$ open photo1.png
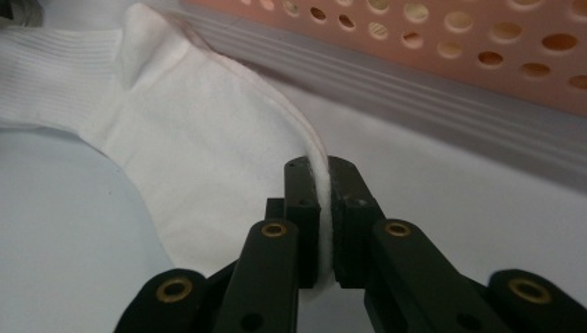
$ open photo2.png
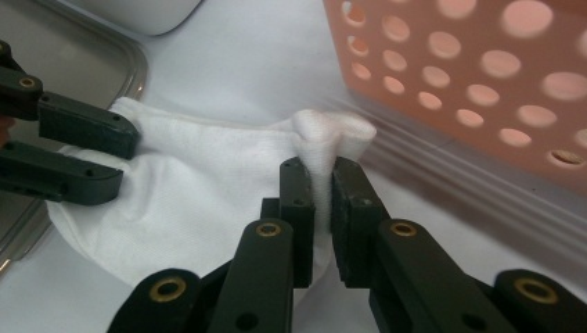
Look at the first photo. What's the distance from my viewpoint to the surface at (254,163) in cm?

12.8

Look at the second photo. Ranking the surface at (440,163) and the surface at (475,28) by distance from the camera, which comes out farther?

surface at (440,163)

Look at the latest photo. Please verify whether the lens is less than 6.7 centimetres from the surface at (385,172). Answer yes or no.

no

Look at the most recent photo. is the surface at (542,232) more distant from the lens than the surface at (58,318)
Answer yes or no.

no

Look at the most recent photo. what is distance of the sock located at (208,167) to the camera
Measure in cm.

13.0

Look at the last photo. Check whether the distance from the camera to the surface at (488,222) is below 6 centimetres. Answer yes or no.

no

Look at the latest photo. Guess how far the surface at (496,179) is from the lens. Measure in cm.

11.8

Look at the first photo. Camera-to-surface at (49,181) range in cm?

18.4

